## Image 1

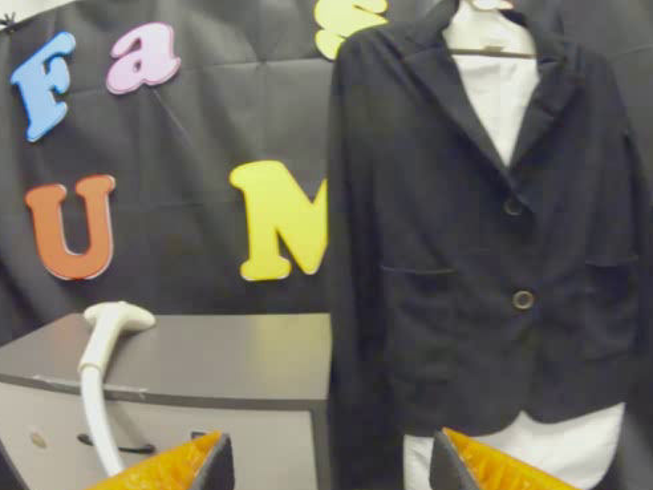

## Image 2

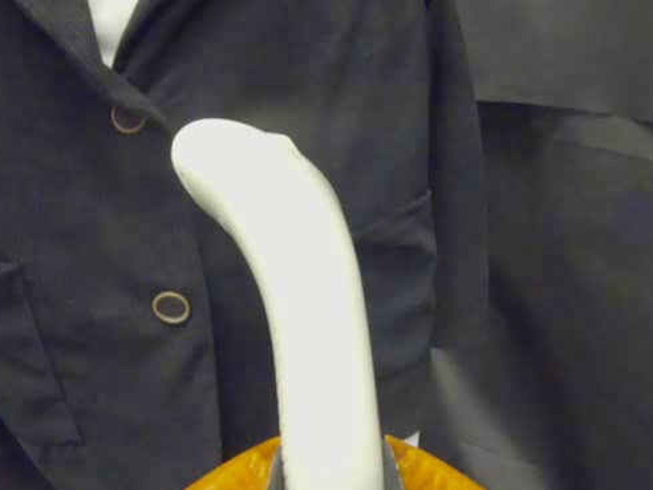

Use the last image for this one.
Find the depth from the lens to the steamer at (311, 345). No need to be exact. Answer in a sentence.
It's roughly 12 centimeters from the lens.
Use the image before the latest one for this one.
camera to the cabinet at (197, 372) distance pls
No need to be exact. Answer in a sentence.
That's 47 centimeters.
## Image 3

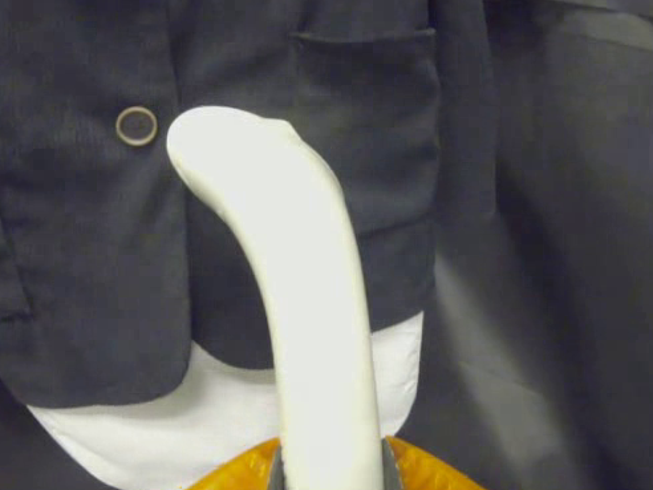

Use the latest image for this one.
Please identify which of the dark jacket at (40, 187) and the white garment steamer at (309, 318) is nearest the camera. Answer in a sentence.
The white garment steamer is the nearer one.
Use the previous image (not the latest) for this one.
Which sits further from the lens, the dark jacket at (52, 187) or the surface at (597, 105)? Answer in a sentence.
It would be the surface at (597, 105).
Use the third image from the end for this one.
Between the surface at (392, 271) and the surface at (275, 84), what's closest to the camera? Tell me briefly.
The surface at (392, 271).
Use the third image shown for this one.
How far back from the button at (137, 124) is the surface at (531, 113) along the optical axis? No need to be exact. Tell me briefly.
Something like 29 centimeters.
